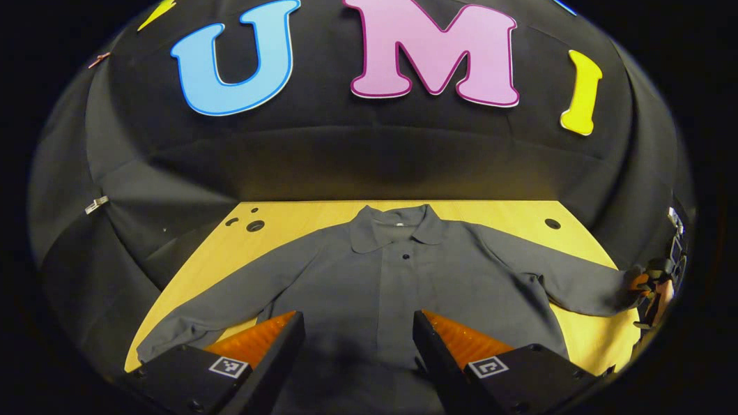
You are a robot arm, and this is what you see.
Comparing how far the point at <443, 188> and the point at <375, 240> are from the camera, the nearer is the point at <375, 240>.
The distance from the camera to the point at <208, 248> is 18.8 in.
Seen from the camera, the point at <226, 286> lies at a depth of 13.7 in.
